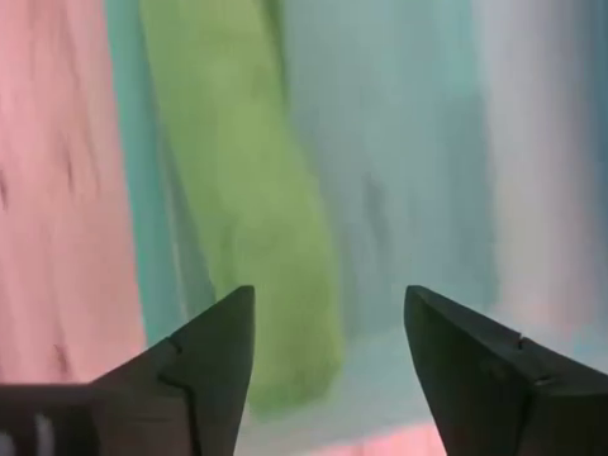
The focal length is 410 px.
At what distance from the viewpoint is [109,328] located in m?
0.17

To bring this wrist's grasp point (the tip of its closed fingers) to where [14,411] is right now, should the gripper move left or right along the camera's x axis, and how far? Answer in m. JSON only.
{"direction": "left", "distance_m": 0.032}

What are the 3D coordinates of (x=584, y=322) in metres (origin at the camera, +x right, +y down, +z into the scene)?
(0.160, 0.054, 0.237)

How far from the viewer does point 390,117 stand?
0.688 ft

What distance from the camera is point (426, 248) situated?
216 mm

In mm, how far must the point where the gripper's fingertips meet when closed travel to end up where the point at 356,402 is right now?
119

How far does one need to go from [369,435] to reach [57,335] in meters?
0.15

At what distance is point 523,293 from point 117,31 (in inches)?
9.50

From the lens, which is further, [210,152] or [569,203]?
[569,203]

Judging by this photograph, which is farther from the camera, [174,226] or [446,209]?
[446,209]

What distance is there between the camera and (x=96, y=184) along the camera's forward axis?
0.17m

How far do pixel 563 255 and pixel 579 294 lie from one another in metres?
0.03

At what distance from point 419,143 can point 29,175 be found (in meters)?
0.18

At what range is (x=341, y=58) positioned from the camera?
20.3 cm

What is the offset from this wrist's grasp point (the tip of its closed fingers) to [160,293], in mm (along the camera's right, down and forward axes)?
(-71, 10, 71)

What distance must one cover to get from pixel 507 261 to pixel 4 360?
246 millimetres

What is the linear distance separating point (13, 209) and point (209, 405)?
0.495 feet

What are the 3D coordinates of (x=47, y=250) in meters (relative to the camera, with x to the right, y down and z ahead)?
(-0.108, 0.009, 0.169)

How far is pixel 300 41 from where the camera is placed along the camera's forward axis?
19.8 centimetres

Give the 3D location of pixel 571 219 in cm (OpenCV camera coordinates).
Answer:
(14.7, -0.5, 22.9)

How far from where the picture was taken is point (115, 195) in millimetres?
176

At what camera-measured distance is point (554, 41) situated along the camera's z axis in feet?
0.73

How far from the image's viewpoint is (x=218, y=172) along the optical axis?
16.7 cm

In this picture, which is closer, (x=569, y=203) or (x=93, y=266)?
(x=93, y=266)

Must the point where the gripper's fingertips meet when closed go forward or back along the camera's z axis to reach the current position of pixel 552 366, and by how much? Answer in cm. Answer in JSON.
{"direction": "back", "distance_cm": 4.4}
